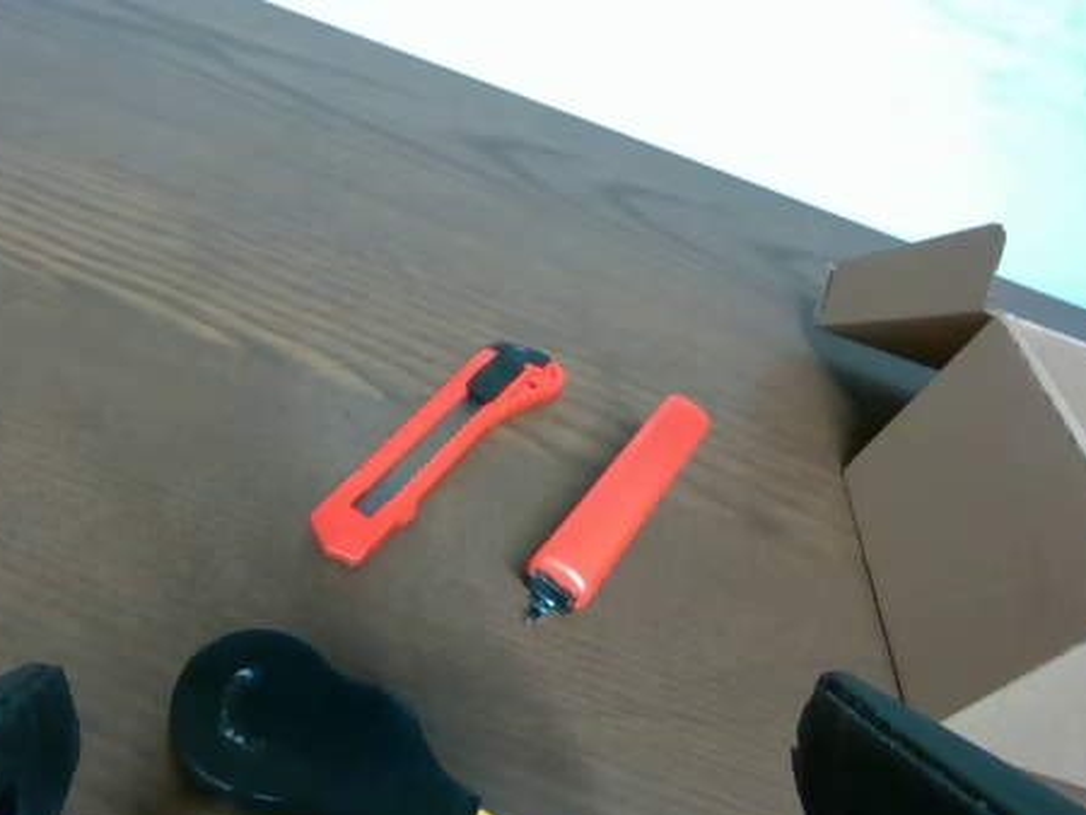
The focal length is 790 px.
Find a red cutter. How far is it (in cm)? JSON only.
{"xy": [510, 377], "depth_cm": 32.6}
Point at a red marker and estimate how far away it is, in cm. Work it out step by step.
Location: (580, 553)
Endpoints: (587, 494), (636, 533)
Size in pixels = √((636 - 587)² + (533 - 494)²) = 63 px
Real size ≈ 2.1 cm
Depth = focal length × real size / size in pixels = 790 × 2.1 / 63 = 26.3 cm
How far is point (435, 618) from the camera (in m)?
0.258
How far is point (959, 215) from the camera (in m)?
0.572
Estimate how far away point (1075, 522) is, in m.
0.238
